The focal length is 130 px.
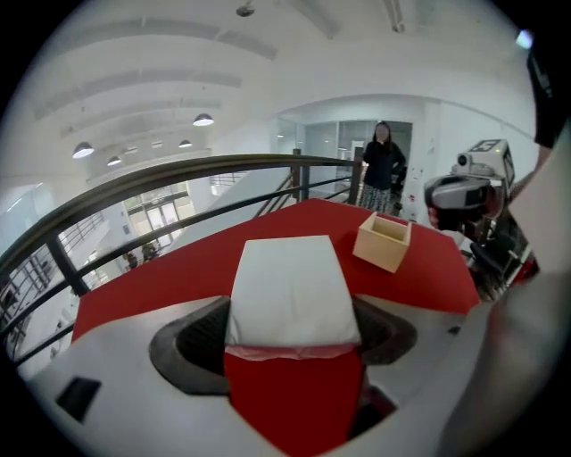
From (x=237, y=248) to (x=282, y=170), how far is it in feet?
8.931

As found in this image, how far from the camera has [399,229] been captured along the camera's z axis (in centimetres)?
35.8

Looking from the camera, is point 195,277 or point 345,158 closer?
point 195,277

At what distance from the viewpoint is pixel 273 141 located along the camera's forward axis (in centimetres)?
353.3

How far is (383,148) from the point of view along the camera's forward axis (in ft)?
4.496

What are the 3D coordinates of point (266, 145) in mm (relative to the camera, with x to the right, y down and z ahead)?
(-623, -2404, 3470)

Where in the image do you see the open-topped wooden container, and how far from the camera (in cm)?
[384, 243], 27.6 cm

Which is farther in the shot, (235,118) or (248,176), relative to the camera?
(235,118)

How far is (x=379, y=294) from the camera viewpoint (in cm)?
23.1

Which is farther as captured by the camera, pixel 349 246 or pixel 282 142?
pixel 282 142

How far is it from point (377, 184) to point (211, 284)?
6.755ft

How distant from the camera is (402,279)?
0.254 meters

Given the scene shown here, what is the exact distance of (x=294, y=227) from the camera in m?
0.526

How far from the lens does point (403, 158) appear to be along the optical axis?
4.377ft

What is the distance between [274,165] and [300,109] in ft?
9.941

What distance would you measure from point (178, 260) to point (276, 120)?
172.06 inches

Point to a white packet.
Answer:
[293,289]

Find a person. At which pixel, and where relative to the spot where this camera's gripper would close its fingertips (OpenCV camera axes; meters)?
[384, 164], offset (1.253, -0.894, 1.335)

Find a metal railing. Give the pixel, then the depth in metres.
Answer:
[177,179], 0.412 metres

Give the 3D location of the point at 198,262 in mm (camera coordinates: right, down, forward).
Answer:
(-264, 101, 347)

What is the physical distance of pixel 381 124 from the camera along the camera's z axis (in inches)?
49.14
